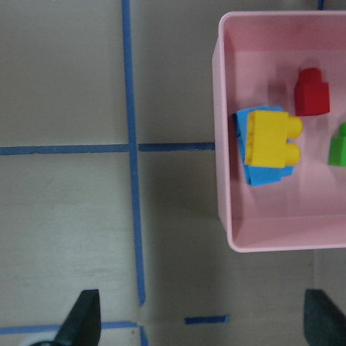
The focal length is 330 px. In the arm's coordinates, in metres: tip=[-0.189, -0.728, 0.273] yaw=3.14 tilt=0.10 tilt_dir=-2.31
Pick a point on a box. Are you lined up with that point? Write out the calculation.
Box: pixel (223, 180)
Going straight down, the gripper lands at: (176, 209)
Offset right in the picture ~ 0.047 m
Offset up in the picture ~ 0.042 m
Picture right, in the arm's axes = (cos(yaw), sin(yaw)) = (cos(3.14), sin(3.14)) = (-1.000, 0.002)
Picture up, in the arm's axes = (-sin(yaw), cos(yaw)) = (-0.002, -1.000)
Move = offset right * picture right + offset up * picture up = 0.047 * (-1.000, 0.002) + 0.042 * (-0.002, -1.000) = (-0.047, -0.042) m
Goal = tip + move = (-0.189, -0.728) + (-0.047, -0.042) = (-0.236, -0.770) m
Length of the move = sqrt((-0.047)**2 + (-0.042)**2) = 0.063 m
Lined up (within 0.02 m)? 0.063 >= 0.02, so no
